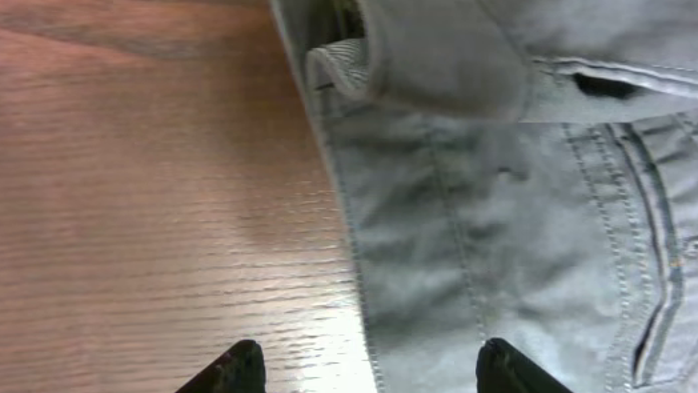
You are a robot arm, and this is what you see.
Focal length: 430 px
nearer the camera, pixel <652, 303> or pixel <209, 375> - pixel <209, 375>
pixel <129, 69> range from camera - 15.7 centimeters
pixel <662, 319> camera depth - 15.6 centimeters
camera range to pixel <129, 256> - 16.4 centimeters
